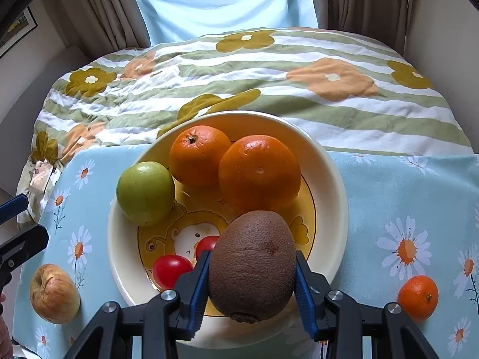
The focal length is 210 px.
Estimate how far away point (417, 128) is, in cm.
37.5
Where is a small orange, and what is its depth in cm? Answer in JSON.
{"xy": [196, 151], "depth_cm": 15.3}
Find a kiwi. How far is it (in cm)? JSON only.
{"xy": [252, 266], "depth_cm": 9.2}
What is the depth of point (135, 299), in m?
0.127
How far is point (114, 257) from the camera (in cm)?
14.2
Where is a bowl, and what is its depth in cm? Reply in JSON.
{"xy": [317, 218], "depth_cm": 15.4}
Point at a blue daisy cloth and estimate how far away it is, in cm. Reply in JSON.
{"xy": [404, 219], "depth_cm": 15.0}
